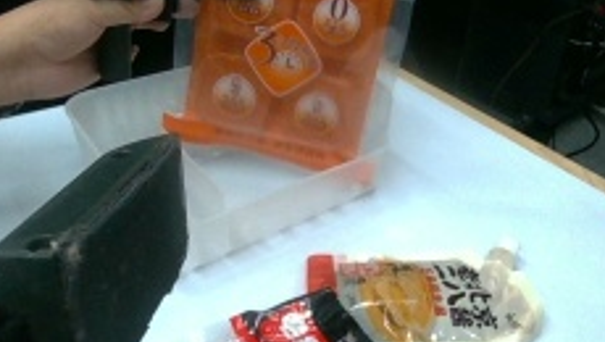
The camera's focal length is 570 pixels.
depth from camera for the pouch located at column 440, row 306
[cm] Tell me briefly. Estimated at 38.4 cm.
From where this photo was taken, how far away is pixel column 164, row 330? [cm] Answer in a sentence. Pixel column 164, row 330 sits about 38.5 cm away.
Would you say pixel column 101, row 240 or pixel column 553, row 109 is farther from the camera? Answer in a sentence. The farther one is pixel column 553, row 109.
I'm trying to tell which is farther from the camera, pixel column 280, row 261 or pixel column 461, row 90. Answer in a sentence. My answer is pixel column 461, row 90.
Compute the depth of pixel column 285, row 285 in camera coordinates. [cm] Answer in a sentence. It's 41.8 cm away.
